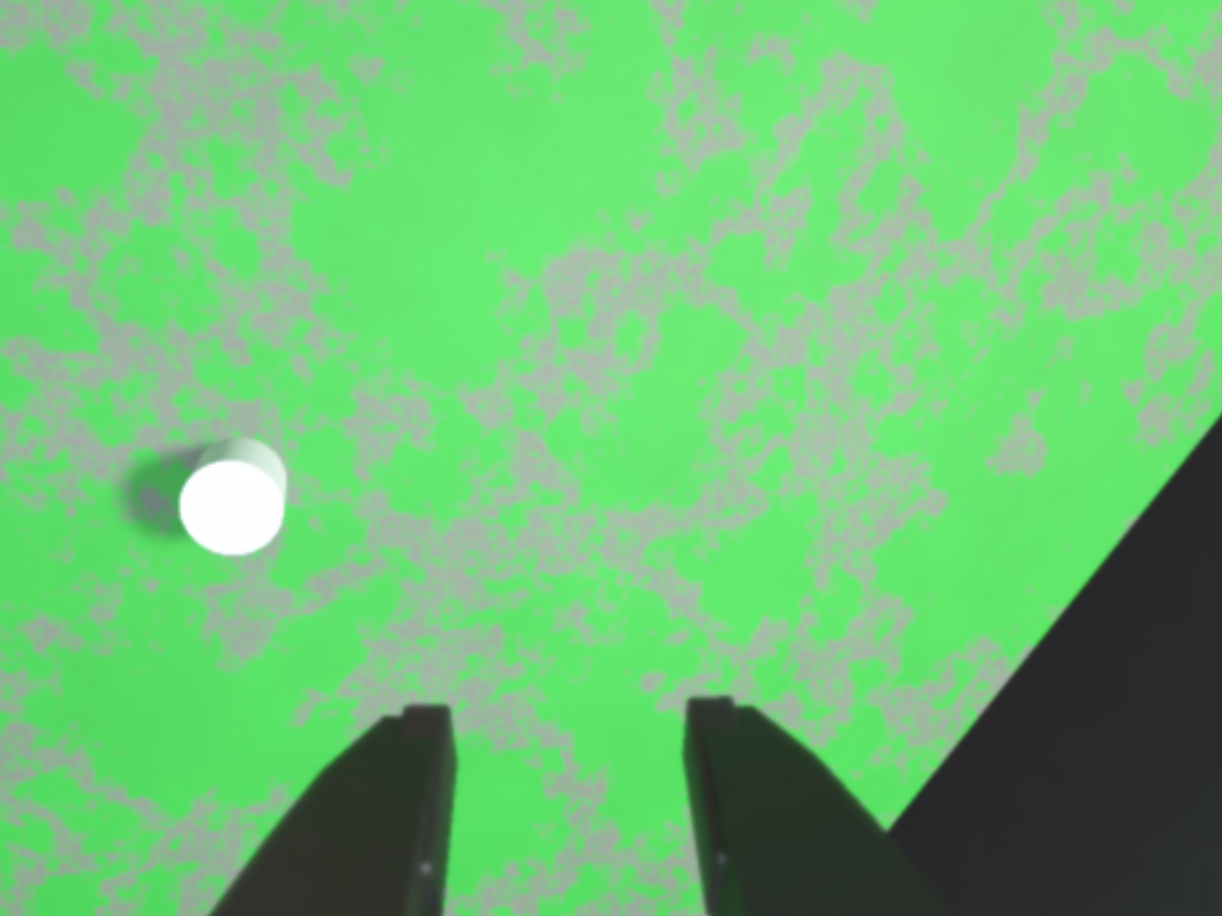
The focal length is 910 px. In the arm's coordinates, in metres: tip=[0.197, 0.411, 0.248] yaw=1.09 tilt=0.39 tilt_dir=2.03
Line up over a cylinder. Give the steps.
Cylinder: at (234, 495)
Where the gripper would land: (398, 385)
Error right in the image ≈ -0.057 m
Error up in the image ≈ -0.026 m
Image right, in the arm's axes = (cos(yaw), sin(yaw)) = (cos(1.09), sin(1.09)) = (0.462, 0.887)
Image up, in the arm's axes = (-sin(yaw), cos(yaw)) = (-0.887, 0.462)
Move = error right × image right + error up × image up = -0.057 × (0.462, 0.887) + (-0.026) × (-0.887, 0.462) = (-0.003, -0.063) m
Target = tip + move = (0.197, 0.411) + (-0.003, -0.063) = (0.194, 0.348) m
Length of the move = √((-0.003)² + (-0.063)²) = 0.063 m
Lined up already (within 0.02 m)? 0.063 ≥ 0.02, so no
